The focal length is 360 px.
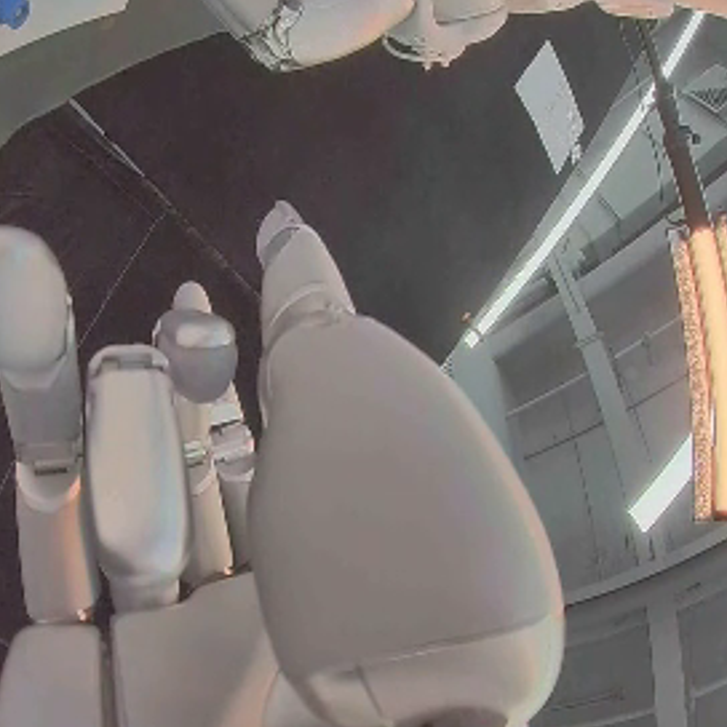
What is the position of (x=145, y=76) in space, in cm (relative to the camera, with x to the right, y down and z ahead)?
(-50.5, -56.7, 65.5)

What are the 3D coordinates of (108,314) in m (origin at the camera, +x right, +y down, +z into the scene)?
(-0.535, -0.084, 0.631)

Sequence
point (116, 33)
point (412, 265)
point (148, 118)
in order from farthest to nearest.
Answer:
point (412, 265) > point (148, 118) > point (116, 33)

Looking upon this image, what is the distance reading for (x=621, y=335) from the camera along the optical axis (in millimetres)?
2445

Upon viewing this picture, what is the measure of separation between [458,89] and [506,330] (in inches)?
97.73

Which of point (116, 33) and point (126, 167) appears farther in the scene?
point (126, 167)

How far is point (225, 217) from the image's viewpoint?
0.88 meters

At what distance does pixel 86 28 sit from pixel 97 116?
2.207 ft

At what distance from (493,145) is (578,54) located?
1.538 feet

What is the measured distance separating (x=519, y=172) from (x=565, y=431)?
212.0 centimetres

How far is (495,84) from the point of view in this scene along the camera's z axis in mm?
946

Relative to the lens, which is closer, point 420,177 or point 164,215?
point 164,215

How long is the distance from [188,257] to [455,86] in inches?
33.14

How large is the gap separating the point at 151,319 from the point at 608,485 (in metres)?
2.94

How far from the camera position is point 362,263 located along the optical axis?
3.475 ft

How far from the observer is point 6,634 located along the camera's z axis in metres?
0.34

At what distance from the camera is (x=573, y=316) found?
2.46 m

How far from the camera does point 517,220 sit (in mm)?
1163

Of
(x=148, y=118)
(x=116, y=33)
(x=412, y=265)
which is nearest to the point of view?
(x=116, y=33)

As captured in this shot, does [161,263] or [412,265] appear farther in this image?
[412,265]

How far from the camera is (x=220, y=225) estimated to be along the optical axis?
0.88 metres

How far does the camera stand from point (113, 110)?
0.66 m

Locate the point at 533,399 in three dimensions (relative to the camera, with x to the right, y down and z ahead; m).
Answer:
(1.404, 0.237, 2.841)
